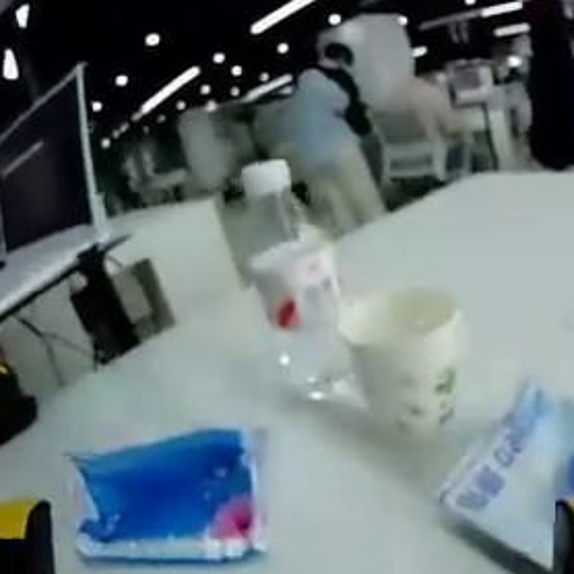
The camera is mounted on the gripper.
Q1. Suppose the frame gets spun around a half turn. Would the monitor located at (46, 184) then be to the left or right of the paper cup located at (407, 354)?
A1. Right.

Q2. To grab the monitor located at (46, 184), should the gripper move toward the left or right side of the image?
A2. Left.

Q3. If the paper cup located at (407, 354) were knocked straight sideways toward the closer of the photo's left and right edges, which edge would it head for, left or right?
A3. Right.

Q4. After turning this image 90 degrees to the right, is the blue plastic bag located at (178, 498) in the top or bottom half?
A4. Top.

